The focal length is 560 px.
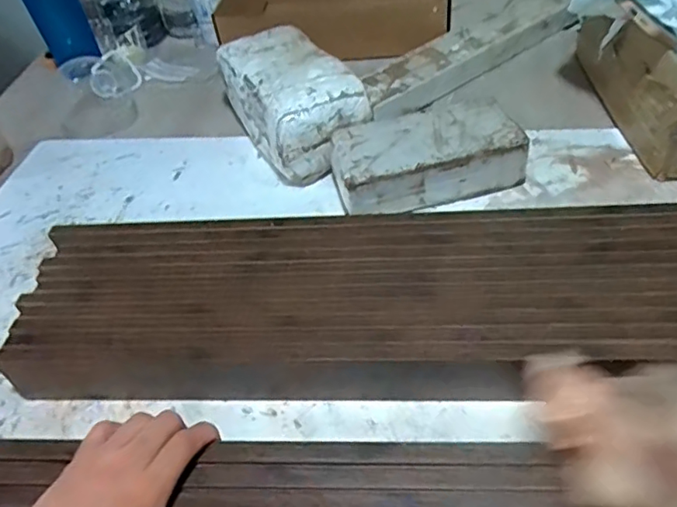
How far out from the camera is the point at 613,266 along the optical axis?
1.546 feet

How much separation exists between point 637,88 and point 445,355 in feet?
1.437

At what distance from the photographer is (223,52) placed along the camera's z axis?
754 millimetres

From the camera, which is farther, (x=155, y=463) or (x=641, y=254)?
(x=641, y=254)

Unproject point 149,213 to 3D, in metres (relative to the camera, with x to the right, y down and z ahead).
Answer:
(-0.235, -0.050, 0.697)

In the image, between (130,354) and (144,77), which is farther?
(144,77)

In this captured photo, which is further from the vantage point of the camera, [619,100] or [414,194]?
[619,100]

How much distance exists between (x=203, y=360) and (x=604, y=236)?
36.3 centimetres

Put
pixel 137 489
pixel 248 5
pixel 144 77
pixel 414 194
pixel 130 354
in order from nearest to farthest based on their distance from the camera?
pixel 137 489, pixel 130 354, pixel 414 194, pixel 144 77, pixel 248 5

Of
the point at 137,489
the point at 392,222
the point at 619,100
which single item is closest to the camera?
the point at 137,489

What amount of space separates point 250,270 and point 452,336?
19.1cm

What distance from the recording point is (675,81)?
1.868 ft

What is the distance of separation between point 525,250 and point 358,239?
15.0cm

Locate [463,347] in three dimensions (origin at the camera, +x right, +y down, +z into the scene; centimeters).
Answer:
(9.6, 7.3, 43.2)

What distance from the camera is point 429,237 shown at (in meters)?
0.521

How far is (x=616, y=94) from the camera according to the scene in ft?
2.343

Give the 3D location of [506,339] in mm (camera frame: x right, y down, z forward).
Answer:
(130, 67, 434)

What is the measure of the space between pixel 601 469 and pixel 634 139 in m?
0.492

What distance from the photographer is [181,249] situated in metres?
0.545

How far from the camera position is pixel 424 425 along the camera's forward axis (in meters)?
0.451

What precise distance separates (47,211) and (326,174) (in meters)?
0.366

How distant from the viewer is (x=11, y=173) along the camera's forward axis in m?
0.812

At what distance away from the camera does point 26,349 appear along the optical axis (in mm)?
477
